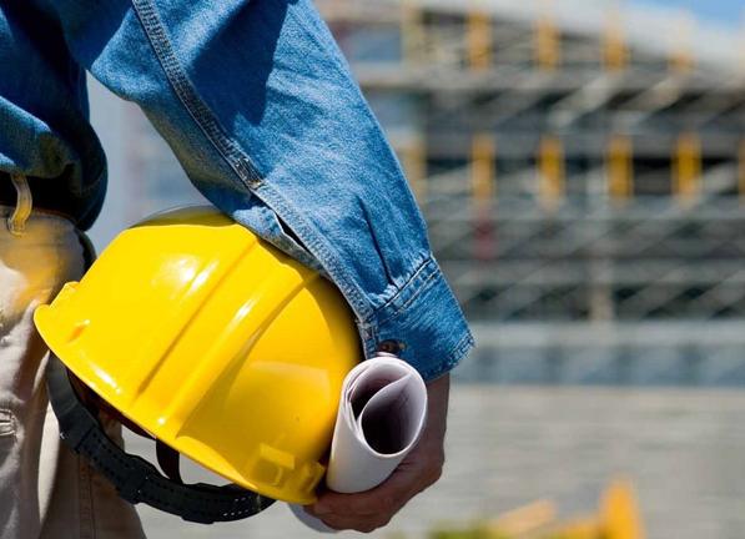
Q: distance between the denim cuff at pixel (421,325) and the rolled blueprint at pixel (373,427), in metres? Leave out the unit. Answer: 0.092
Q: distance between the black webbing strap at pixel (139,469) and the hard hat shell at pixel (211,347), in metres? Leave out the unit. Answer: 0.123
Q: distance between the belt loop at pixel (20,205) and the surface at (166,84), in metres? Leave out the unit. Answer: 0.173
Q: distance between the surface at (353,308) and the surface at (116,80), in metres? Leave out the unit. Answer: 0.248
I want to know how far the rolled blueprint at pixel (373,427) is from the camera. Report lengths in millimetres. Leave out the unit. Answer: 1638
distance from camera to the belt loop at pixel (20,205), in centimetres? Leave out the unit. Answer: 164.7
